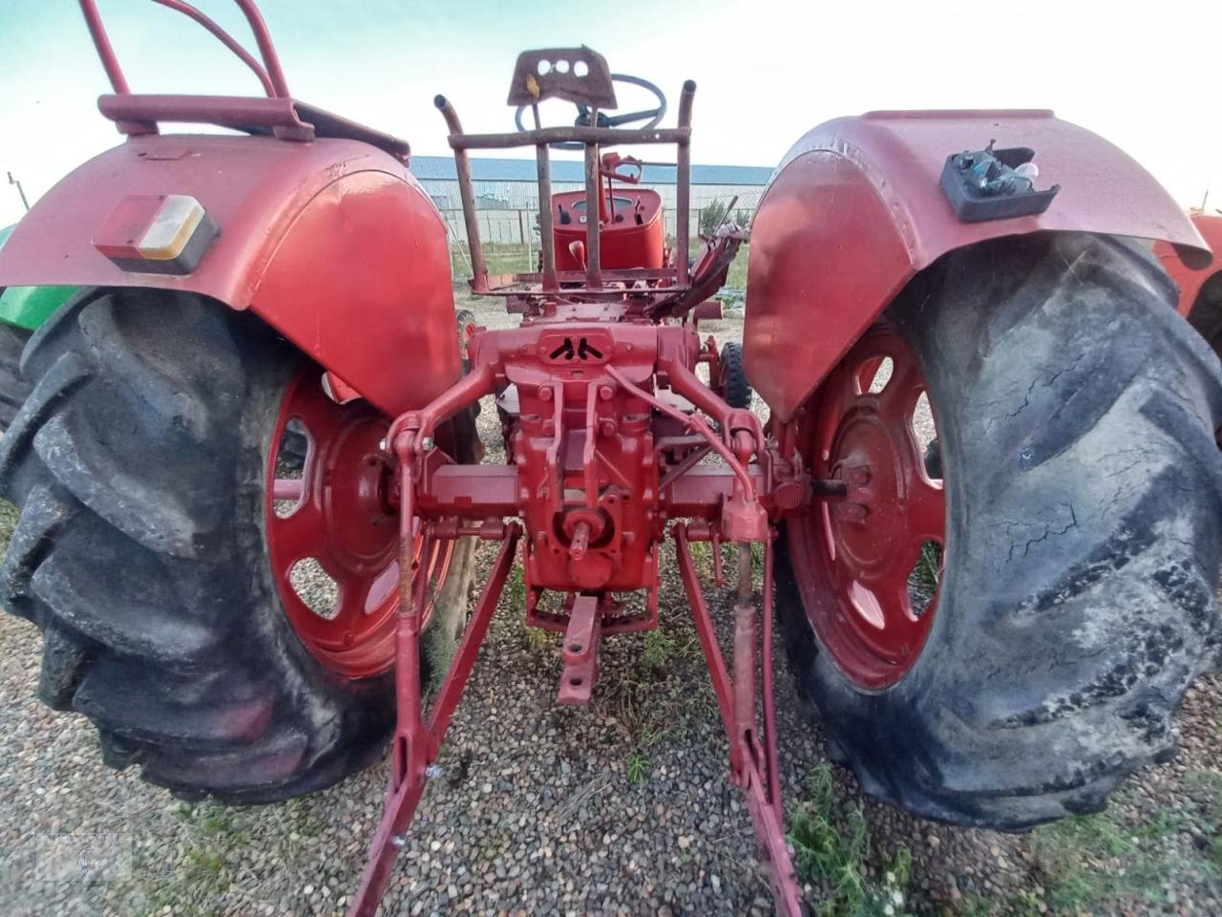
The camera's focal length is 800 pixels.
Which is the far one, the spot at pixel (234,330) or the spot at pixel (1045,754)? spot at pixel (234,330)
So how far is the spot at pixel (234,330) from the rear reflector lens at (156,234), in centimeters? 24
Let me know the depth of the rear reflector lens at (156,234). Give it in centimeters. 135
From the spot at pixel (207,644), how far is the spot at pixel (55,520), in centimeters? 33
